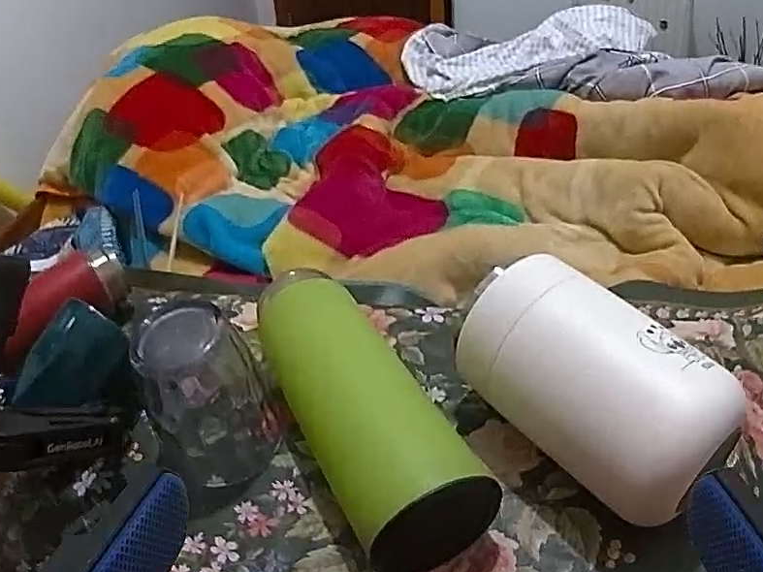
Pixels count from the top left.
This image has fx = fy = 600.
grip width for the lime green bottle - 5.9cm
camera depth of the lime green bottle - 25.3cm
